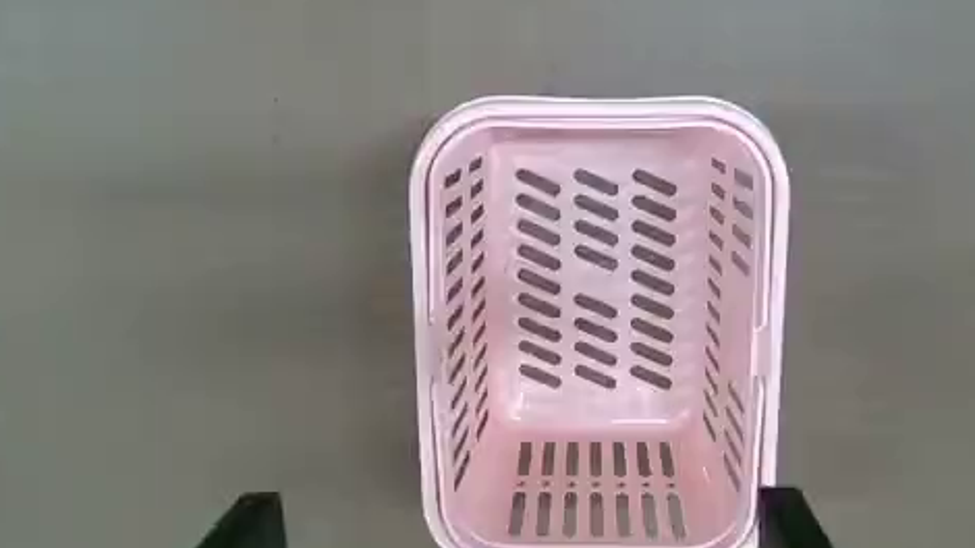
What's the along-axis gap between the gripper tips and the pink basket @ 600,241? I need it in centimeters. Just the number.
42.4
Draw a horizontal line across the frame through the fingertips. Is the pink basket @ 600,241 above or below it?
above
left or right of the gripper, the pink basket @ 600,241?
right
